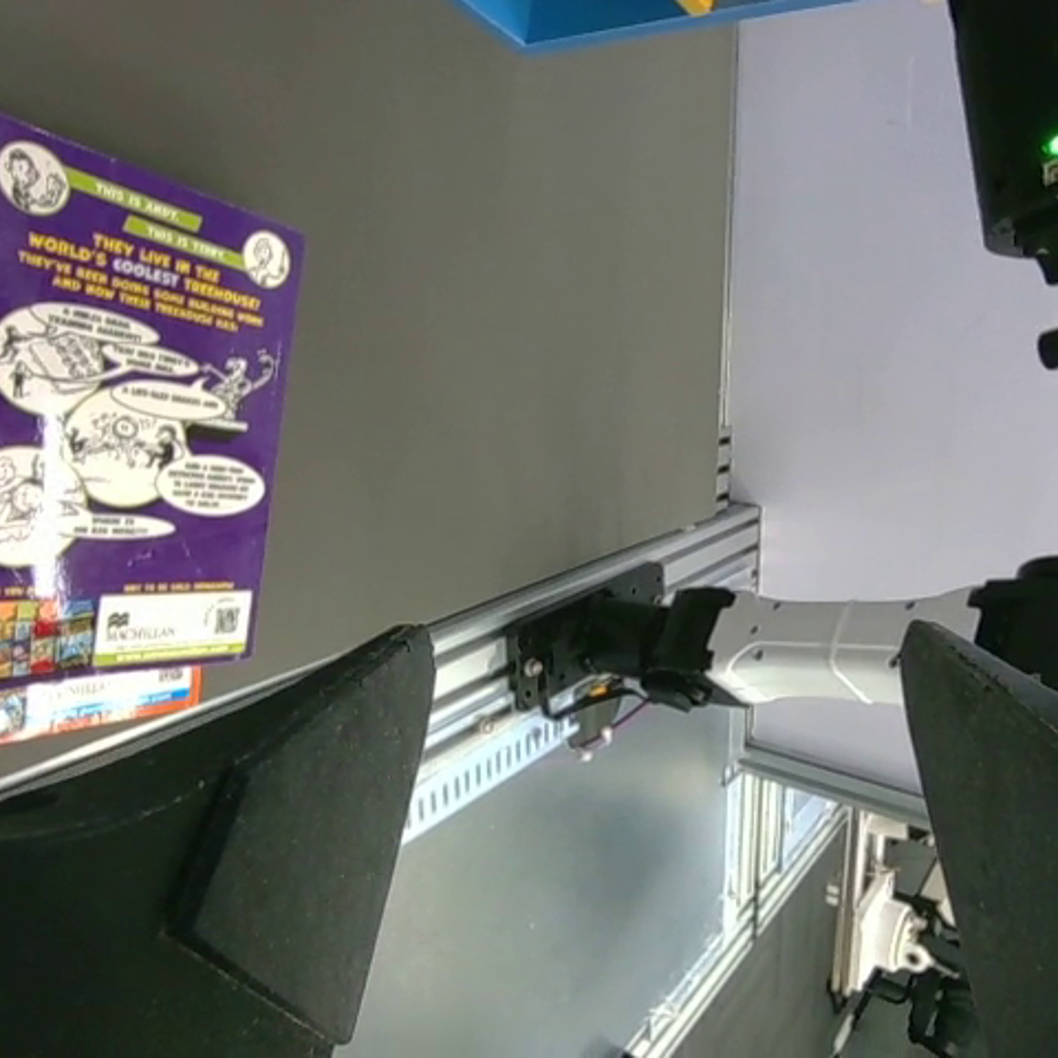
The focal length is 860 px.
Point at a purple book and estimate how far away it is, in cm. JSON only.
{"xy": [109, 419], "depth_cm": 32.5}
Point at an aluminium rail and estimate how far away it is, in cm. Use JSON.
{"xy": [470, 666], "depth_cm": 58.8}
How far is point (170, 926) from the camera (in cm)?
7.2
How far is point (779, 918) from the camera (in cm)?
121.6
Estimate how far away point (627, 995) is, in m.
0.856
